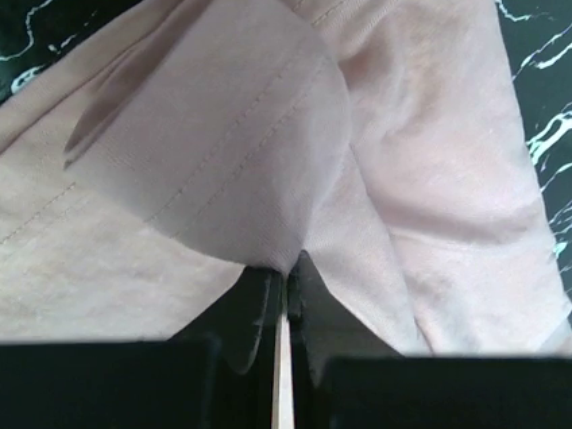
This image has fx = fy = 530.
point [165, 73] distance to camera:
12cm
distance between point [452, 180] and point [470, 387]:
18cm
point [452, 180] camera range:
21cm
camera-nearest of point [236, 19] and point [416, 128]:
Point [236, 19]
